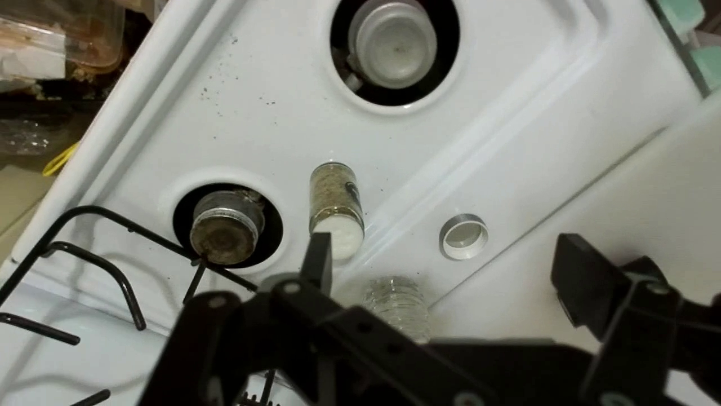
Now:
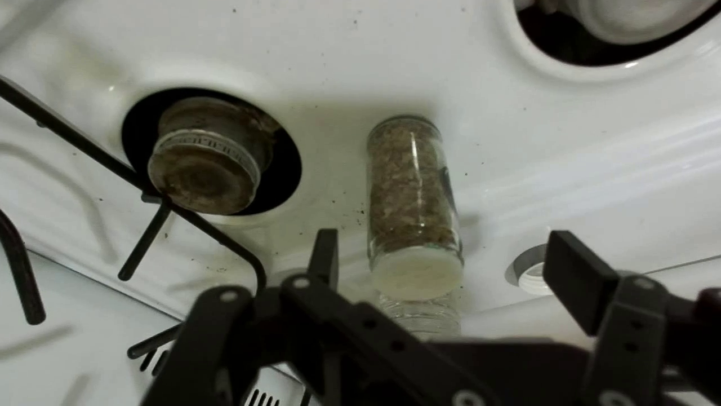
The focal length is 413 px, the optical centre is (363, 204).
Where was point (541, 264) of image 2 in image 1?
[450, 230]
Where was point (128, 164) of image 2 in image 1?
[179, 244]
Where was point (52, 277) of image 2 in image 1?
[146, 339]
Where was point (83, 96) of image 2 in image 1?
[150, 208]
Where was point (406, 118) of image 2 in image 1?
[325, 164]
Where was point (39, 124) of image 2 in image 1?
[129, 230]
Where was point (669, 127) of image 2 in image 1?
[478, 120]
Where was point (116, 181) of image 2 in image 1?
[175, 259]
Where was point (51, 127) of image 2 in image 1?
[136, 229]
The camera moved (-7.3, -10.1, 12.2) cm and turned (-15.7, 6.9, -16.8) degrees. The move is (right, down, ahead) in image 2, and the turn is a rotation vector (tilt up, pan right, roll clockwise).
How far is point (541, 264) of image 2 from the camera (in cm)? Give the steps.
Same point in image 1: (450, 230)
Lens distortion: small
Corrected for the turn = (450, 230) rotated by (15.7, -6.9, 16.8) degrees = (406, 135)
Shift in x = 406 − 541 = -135 px
Pixels from centre = 406 − 363 = 43 px
Depth = (focal length × move right − pixels from centre × move ahead) ÷ shift = (413 × (-7.3) − 43 × 12.2) ÷ (-135) = (-3014.9 − 524.6) ÷ (-135) = -3539.5 ÷ (-135) = 26.2 cm
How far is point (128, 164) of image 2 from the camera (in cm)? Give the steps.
Same point in image 1: (179, 244)
Lens distortion: small
Corrected for the turn = (179, 244) rotated by (15.7, -6.9, 16.8) degrees = (123, 62)
Shift in y = 62 − 164 = -102 px
Pixels from centre = 62 − 204 = -142 px
Depth = (focal length × move down − pixels from centre × move ahead) ÷ shift = (413 × (-10.1) − (-142) × 12.2) ÷ (-102) = (-4171.3 − (-1732.4)) ÷ (-102) = -2438.9 ÷ (-102) = 23.9 cm
